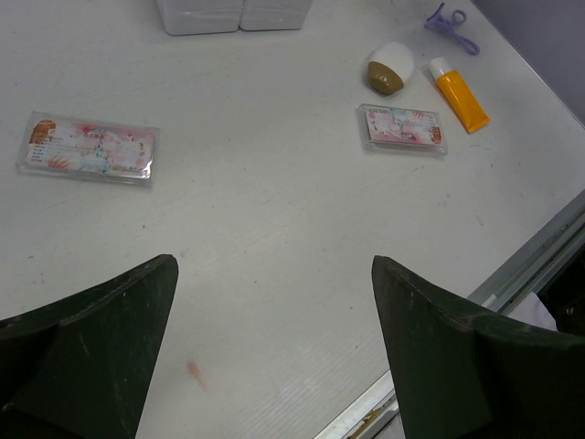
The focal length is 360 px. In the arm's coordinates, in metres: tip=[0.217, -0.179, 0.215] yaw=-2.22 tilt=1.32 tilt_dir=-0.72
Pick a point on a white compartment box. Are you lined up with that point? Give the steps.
White compartment box: at (186, 17)
Going straight down, the gripper lands at: (218, 328)
Error right in the image ≈ -0.072 m
Error up in the image ≈ 0.336 m
Image right, in the arm's axes = (cos(yaw), sin(yaw)) = (cos(-2.22), sin(-2.22)) = (-0.605, -0.797)
Image up, in the arm's axes = (-sin(yaw), cos(yaw)) = (0.797, -0.605)
Move = error right * image right + error up * image up = -0.072 * (-0.605, -0.797) + 0.336 * (0.797, -0.605) = (0.311, -0.146) m
New position = tip + move = (0.217, -0.179) + (0.311, -0.146) = (0.528, -0.325) m
Length of the move = sqrt(0.311^2 + (-0.146)^2) = 0.344 m
Lined up (within 0.02 m)? 0.344 >= 0.02, so no
